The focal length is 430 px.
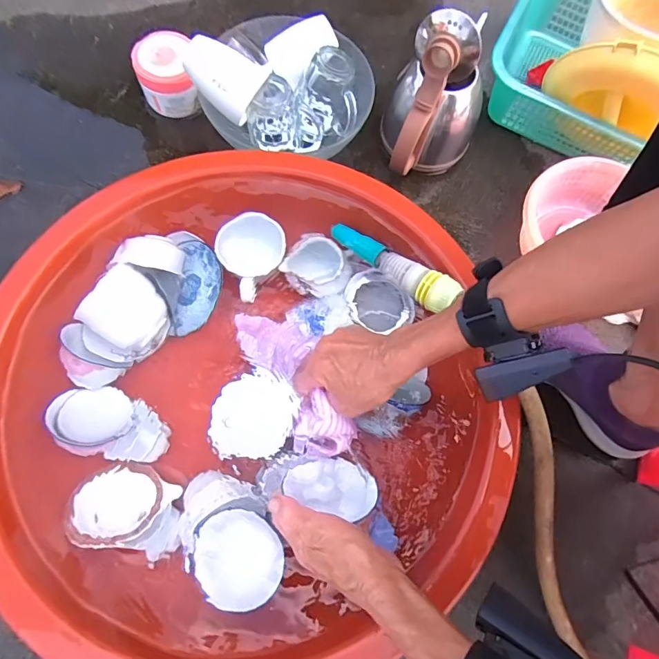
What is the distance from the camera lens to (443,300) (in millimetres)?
451

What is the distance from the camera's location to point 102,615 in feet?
1.197

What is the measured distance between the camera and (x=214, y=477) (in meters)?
0.440

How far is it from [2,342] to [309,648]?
403 millimetres

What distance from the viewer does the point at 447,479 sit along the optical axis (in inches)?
16.84

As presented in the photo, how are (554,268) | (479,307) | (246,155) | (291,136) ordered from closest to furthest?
1. (554,268)
2. (479,307)
3. (246,155)
4. (291,136)

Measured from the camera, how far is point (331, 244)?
525mm

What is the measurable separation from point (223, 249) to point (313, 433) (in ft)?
0.785

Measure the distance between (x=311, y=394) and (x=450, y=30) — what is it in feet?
1.400

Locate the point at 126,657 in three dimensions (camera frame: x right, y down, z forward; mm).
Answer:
(-165, 267, 348)

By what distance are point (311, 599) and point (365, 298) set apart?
0.302m

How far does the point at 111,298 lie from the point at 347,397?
28.6 centimetres

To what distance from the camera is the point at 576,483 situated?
54.0 centimetres

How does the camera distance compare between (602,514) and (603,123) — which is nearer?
(602,514)

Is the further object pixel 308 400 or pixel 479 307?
pixel 308 400

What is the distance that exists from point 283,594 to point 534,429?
28.9 centimetres

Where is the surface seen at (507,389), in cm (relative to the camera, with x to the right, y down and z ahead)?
(13.8, 4.6, 33.3)

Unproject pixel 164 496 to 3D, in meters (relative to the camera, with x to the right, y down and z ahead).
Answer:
(-0.181, 0.182, 0.467)

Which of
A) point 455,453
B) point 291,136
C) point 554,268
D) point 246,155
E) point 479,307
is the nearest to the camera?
point 554,268

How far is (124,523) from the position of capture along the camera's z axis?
17.40 inches

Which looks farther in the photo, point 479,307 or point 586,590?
point 586,590

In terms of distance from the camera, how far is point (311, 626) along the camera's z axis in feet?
1.244

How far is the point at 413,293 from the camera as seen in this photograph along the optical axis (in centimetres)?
47.3
